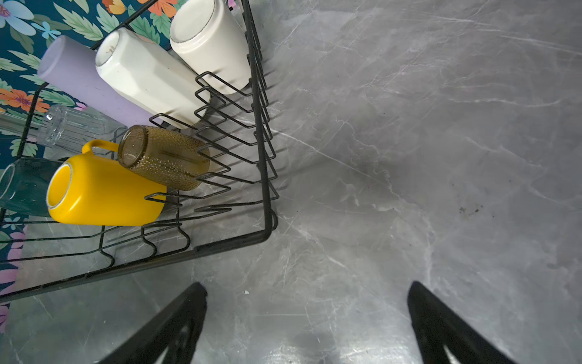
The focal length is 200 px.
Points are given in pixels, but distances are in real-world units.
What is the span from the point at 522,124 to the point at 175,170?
370 mm

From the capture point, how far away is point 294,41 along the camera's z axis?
1.056 feet

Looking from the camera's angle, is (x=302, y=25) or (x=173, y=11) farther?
(x=173, y=11)

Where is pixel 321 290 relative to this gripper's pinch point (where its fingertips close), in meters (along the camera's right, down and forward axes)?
(0.022, 0.065, 0.128)

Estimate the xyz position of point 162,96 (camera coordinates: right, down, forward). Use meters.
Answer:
(-0.181, -0.098, 0.266)

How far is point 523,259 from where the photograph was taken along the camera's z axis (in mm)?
169

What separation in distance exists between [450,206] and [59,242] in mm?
728

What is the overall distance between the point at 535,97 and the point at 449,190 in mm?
112

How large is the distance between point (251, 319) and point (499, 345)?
0.773ft

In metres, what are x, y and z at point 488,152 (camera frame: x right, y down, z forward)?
(0.179, -0.022, 0.195)

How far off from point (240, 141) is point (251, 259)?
0.155 meters

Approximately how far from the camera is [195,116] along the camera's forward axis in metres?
0.308

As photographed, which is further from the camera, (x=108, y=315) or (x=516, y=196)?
(x=108, y=315)

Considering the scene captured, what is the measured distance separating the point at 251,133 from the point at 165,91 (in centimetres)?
11.8

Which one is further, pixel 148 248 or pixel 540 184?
pixel 148 248

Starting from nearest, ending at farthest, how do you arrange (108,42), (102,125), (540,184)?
(540,184)
(108,42)
(102,125)

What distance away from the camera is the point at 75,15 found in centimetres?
38.5

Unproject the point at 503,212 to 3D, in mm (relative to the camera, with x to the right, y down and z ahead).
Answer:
(179, 29, 180)

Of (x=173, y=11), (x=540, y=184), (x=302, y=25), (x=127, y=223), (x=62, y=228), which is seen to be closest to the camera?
(x=540, y=184)

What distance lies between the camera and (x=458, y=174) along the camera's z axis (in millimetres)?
200

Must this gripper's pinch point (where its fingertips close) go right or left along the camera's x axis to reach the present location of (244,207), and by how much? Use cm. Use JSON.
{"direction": "left", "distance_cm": 7.9}

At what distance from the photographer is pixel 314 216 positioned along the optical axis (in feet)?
0.803

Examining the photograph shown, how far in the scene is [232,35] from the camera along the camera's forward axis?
9.90 inches

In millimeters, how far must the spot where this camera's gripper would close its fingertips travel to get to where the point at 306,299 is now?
152

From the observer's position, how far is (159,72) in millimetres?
252

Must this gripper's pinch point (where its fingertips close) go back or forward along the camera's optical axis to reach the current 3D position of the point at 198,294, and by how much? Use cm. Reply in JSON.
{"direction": "forward", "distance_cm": 4.9}

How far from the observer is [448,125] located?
21.3cm
